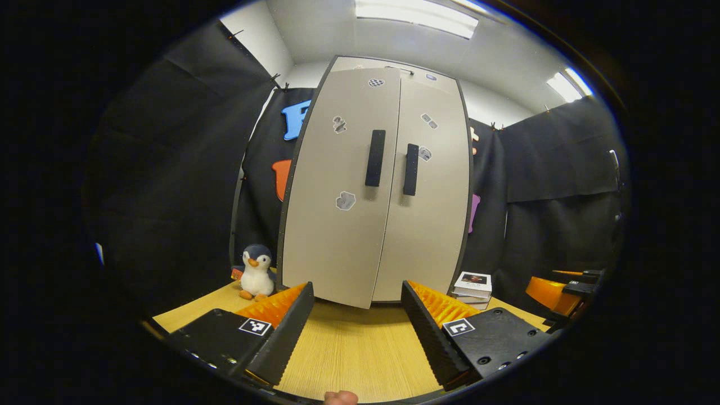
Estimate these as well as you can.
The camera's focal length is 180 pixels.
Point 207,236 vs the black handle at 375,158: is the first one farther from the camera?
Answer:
Yes.
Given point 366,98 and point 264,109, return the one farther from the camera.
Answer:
Point 264,109.
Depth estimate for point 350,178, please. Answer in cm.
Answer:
40.2 cm.
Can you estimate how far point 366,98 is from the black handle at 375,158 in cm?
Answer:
21.7 cm.
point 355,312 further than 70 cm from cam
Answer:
No.
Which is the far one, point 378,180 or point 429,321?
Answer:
Point 378,180.
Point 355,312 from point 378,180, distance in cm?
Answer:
49.0 cm.
